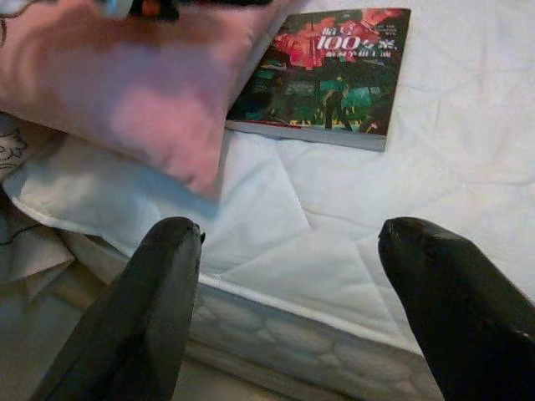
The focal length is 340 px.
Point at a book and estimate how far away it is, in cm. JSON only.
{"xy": [329, 71], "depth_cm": 32.0}
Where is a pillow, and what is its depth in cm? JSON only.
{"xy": [134, 91], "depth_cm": 23.8}
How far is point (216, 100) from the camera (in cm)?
27.9
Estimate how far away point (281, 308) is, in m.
0.27
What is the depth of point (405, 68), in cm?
31.4
